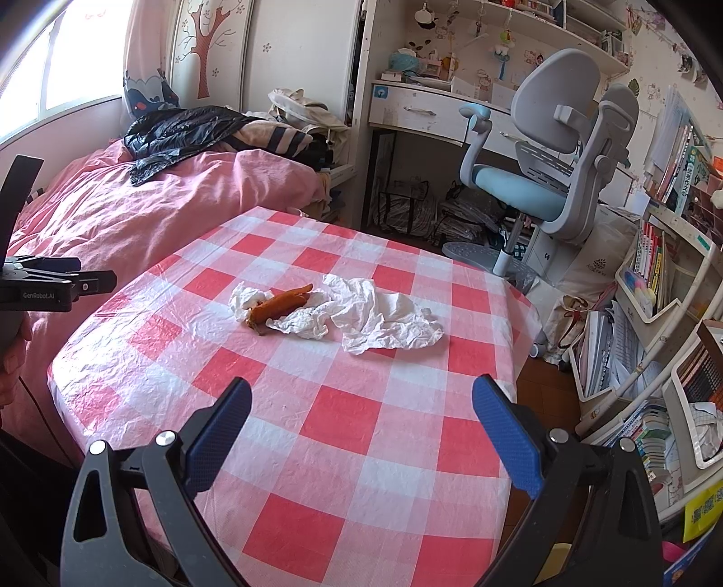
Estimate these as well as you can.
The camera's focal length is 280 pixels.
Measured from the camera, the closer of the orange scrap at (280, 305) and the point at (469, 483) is the point at (469, 483).
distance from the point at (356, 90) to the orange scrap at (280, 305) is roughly 101.6 centimeters
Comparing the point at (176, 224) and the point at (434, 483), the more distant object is the point at (176, 224).
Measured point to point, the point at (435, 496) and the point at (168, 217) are 53.4 centimeters apart.
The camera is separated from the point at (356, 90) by 85.8 centimeters.
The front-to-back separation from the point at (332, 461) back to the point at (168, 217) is 19.7 centimeters.
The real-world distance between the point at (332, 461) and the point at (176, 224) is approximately 43.6 centimeters.
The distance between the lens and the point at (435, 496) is 16.5 centimeters.
